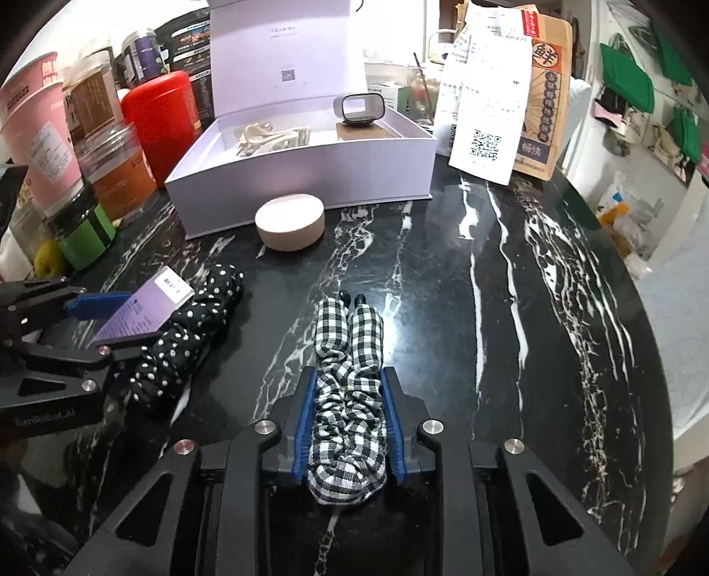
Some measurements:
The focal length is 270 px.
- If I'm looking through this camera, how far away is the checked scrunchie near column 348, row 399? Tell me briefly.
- 10.4 cm, roughly.
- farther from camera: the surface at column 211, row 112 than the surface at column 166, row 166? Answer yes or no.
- Yes.
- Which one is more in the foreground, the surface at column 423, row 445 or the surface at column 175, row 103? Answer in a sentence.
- The surface at column 423, row 445 is closer.
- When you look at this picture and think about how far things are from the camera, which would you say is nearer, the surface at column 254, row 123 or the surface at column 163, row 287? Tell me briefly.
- The surface at column 163, row 287.
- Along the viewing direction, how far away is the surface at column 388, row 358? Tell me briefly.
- Around 13.6 cm.
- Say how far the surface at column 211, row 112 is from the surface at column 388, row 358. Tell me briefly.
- About 42.4 cm, straight-line.
